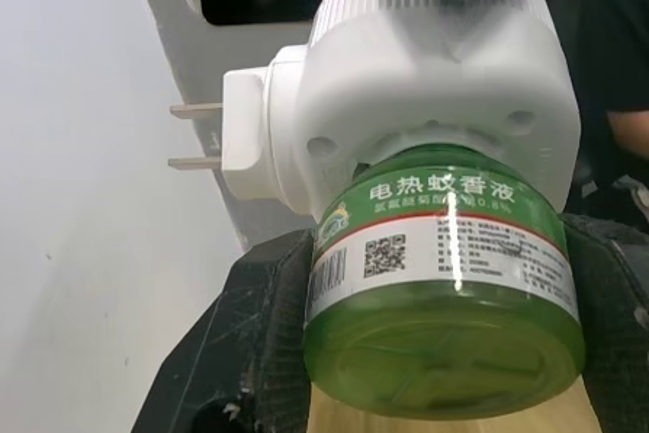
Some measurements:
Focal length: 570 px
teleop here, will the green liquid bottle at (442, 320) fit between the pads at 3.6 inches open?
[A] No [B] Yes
[B]
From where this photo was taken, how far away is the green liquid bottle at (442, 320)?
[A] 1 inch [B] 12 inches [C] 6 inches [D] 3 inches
[D]
